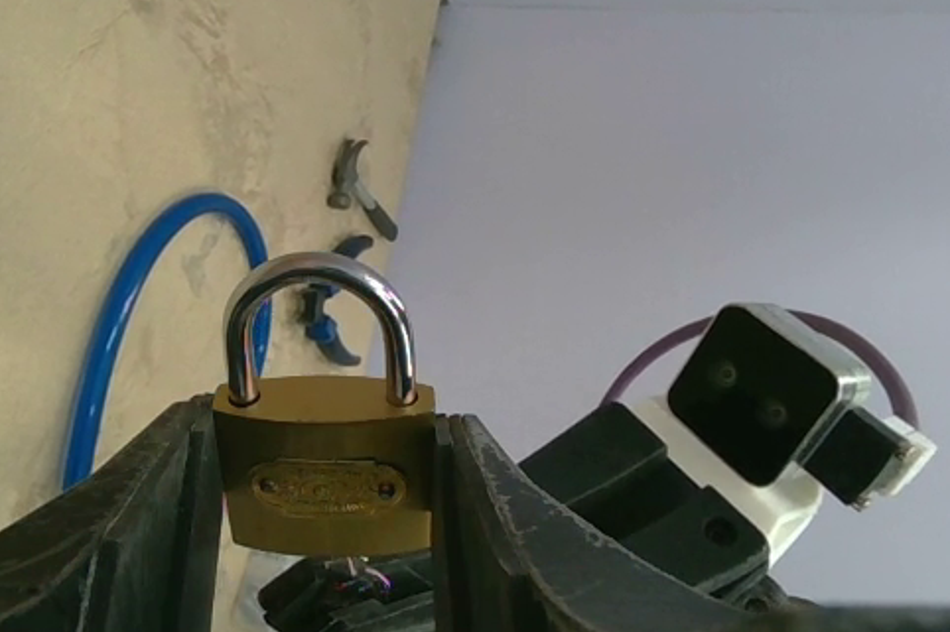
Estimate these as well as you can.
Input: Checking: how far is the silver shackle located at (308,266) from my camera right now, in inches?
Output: 5.0 in
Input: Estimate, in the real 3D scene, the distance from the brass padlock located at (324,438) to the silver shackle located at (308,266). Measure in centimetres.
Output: 2.7 cm
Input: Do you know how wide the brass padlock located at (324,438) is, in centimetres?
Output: 3.5 cm
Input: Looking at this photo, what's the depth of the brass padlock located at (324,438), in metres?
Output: 0.131 m
